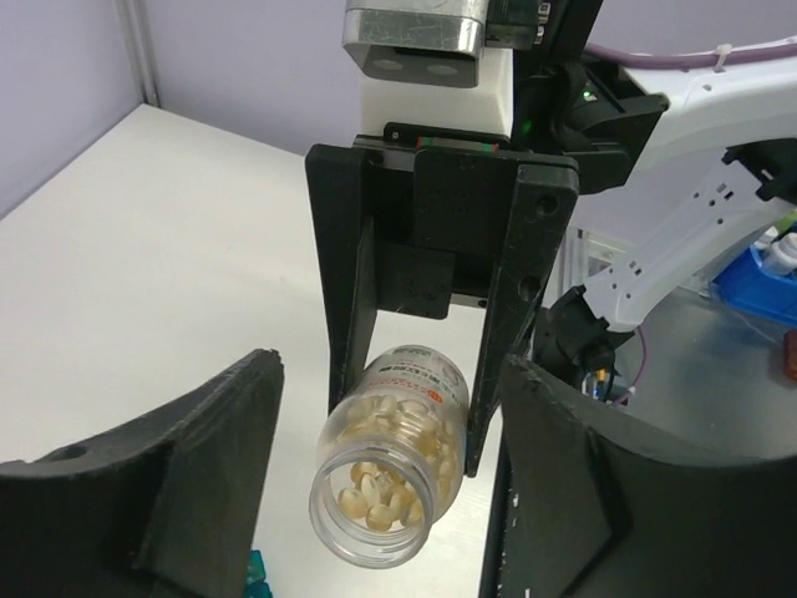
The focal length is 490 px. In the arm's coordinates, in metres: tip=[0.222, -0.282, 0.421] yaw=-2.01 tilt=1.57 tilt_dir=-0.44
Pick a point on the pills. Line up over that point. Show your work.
Pills: at (374, 492)
Where the gripper would land: (379, 392)
Error right in the image ~ -0.001 m
Error up in the image ~ -0.034 m
Image right, in the arm's axes = (cos(yaw), sin(yaw)) = (cos(-2.01), sin(-2.01)) = (-0.425, -0.905)
Image up, in the arm's axes = (-sin(yaw), cos(yaw)) = (0.905, -0.425)
Move = error right * image right + error up * image up = -0.001 * (-0.425, -0.905) + (-0.034) * (0.905, -0.425) = (-0.030, 0.015) m
Goal = tip + move = (0.222, -0.282) + (-0.030, 0.015) = (0.192, -0.267) m
Distance to move = sqrt((-0.030)**2 + 0.015**2) = 0.034 m
Lined up already (within 0.02 m)? 0.034 >= 0.02, so no
